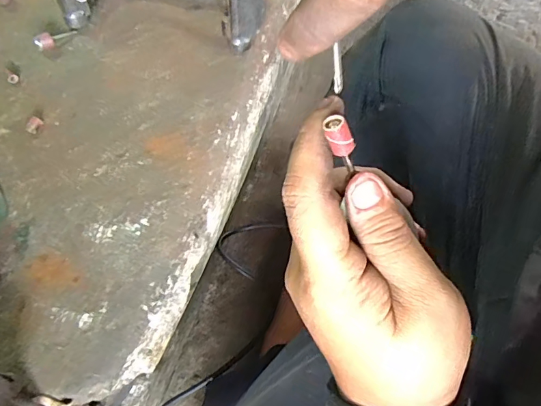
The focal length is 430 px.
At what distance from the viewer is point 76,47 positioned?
397 millimetres

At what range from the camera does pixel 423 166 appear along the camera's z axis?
386 millimetres

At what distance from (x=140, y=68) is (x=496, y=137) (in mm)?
318

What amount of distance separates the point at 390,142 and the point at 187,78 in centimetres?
19.4

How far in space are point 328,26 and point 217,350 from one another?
0.445 meters

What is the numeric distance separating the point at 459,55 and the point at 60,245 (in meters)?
0.364

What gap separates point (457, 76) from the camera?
37.1 cm

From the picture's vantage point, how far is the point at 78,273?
311mm

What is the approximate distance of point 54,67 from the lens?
388mm

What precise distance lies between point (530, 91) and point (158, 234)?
0.337 metres

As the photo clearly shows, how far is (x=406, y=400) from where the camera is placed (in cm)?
16.8

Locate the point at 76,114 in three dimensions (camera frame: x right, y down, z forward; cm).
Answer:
(-16.8, -7.6, 36.7)

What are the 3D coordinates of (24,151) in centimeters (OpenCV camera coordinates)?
(-20.3, -4.3, 35.1)

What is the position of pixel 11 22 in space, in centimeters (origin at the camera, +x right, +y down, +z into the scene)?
(-25.0, -17.4, 41.1)

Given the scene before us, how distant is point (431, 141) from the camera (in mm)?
379

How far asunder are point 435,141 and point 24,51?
15.21 inches

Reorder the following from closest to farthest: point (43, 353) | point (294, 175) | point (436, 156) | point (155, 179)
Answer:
point (294, 175) < point (43, 353) < point (155, 179) < point (436, 156)

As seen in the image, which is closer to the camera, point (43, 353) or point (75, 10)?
point (43, 353)

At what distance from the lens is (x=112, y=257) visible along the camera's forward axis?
316 mm

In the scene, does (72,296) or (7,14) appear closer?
(72,296)

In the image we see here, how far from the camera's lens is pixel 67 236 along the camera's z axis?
322 millimetres

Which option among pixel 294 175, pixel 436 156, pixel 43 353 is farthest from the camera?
pixel 436 156

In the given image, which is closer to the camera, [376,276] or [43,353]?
[376,276]
